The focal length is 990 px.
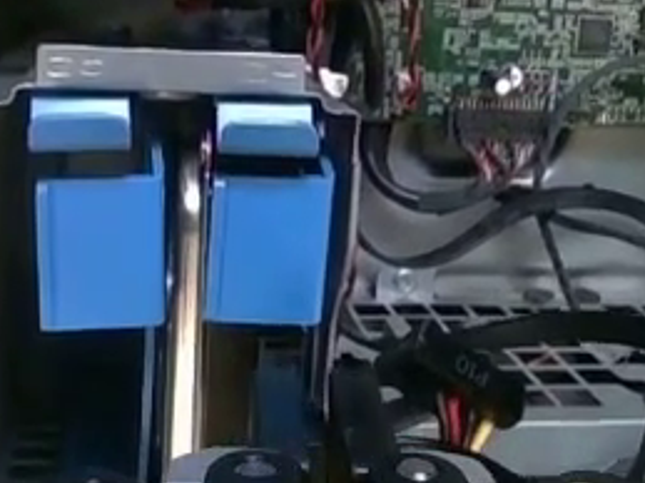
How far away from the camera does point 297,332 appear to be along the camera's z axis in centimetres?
18.1

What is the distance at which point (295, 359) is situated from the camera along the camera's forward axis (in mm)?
183

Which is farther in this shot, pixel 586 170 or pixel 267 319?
pixel 586 170

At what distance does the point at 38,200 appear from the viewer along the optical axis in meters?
0.159

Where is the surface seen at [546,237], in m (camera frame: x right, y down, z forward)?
(0.071, -0.002, 0.324)

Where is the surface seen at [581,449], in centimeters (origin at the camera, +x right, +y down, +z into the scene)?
(6.5, 5.2, 26.1)

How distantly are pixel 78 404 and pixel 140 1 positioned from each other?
129 mm

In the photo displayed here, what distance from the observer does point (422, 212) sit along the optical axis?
319 millimetres

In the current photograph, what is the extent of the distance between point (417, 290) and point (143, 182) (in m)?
0.189

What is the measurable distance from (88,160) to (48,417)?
0.475ft

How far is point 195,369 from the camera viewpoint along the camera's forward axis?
0.182 meters

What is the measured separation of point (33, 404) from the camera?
11.43 inches

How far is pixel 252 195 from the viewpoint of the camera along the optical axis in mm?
167

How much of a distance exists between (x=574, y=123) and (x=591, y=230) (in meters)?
0.042

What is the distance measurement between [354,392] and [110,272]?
0.149ft

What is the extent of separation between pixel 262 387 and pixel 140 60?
0.061 meters

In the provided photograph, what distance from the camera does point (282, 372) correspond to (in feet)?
0.593

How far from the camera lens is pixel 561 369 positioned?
29.0 centimetres

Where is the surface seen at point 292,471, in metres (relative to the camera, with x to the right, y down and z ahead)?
(-0.004, 0.026, 0.117)
